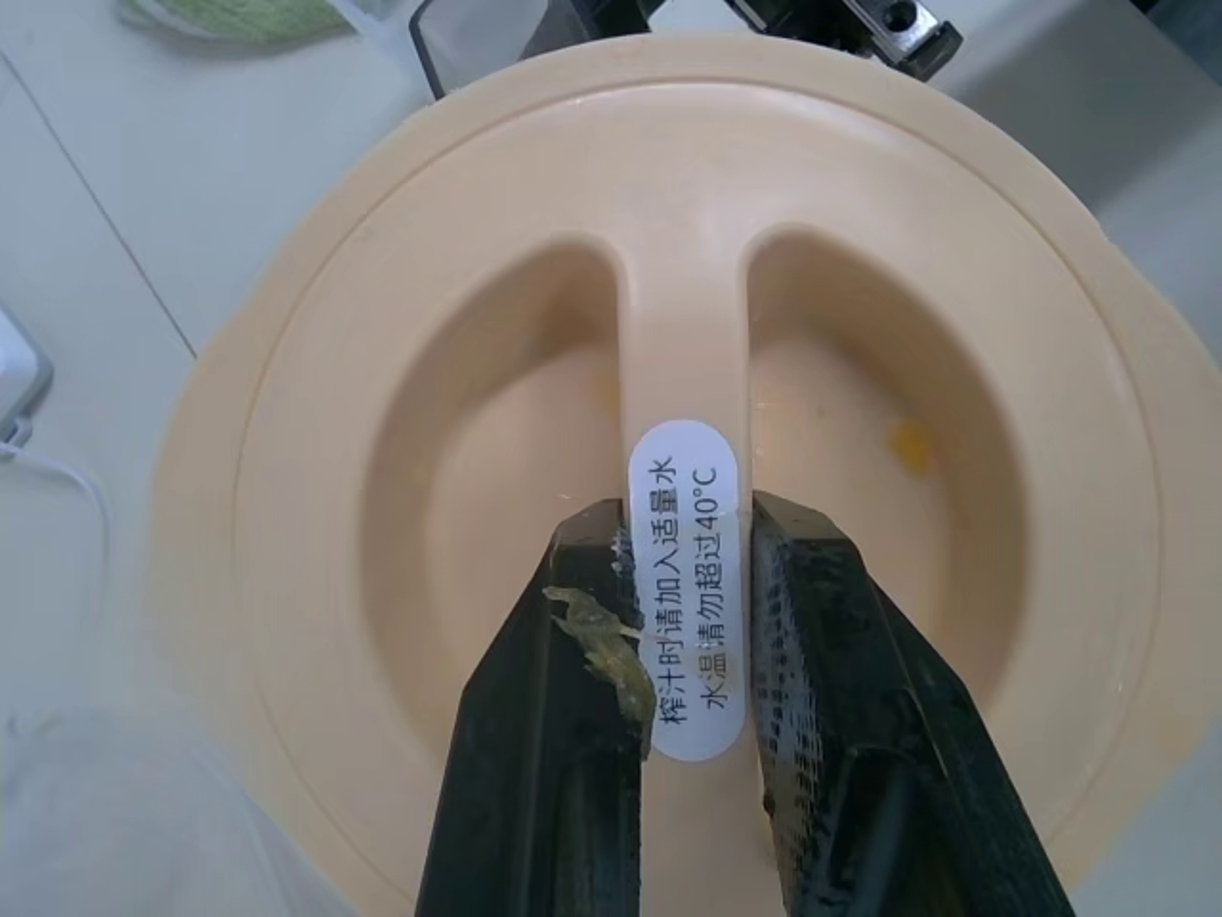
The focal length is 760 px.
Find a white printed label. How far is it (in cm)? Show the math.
Location: (680, 467)
Opposite edges: (680, 420), (695, 760)
Size in the image = √((695 - 680)² + (760 - 420)²) = 340 px
Physical size ≈ 4.3 cm
Depth = focal length · physical size / size in the image = 760 · 4.3 / 340 = 9.6 cm
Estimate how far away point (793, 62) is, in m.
0.11
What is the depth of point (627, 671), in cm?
6.6
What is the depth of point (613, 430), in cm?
11.0
